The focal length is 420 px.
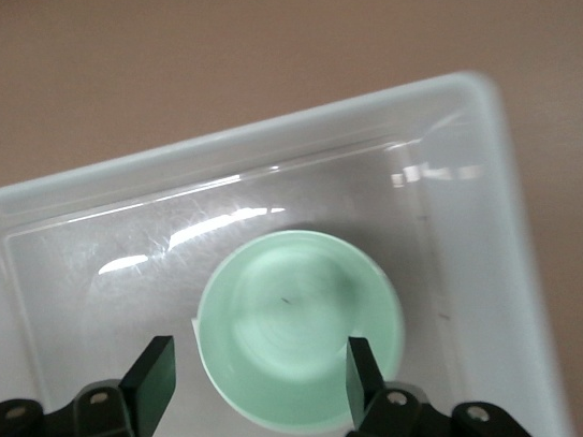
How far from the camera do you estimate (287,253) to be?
11.30 inches

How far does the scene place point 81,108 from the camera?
28.5 cm

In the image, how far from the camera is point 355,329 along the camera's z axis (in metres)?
0.29

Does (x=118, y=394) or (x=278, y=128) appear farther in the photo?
(x=278, y=128)

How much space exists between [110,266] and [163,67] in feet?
0.47

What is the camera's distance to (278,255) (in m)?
0.29

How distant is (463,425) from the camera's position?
10.1cm

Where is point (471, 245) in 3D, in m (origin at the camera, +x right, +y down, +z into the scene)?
(0.103, 0.015, 0.238)

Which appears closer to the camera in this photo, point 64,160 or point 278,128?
point 278,128

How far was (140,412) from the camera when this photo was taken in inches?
4.81

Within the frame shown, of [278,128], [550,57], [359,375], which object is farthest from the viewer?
[550,57]

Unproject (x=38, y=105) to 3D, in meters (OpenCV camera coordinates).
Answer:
(-0.177, -0.079, 0.286)

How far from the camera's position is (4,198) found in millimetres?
201

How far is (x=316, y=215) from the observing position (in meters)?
0.28

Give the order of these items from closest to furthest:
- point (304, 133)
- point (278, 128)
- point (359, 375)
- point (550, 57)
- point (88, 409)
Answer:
point (88, 409)
point (359, 375)
point (278, 128)
point (304, 133)
point (550, 57)

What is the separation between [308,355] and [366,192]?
120 mm

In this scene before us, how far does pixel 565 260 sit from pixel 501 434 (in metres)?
0.23

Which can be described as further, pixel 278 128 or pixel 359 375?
pixel 278 128

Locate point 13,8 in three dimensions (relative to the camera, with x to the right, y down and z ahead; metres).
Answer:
(-0.194, -0.147, 0.283)

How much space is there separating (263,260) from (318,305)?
1.93 inches

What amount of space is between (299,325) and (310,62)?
0.593ft

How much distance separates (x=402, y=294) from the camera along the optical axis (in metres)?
0.29

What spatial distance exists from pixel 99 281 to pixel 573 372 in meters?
0.34
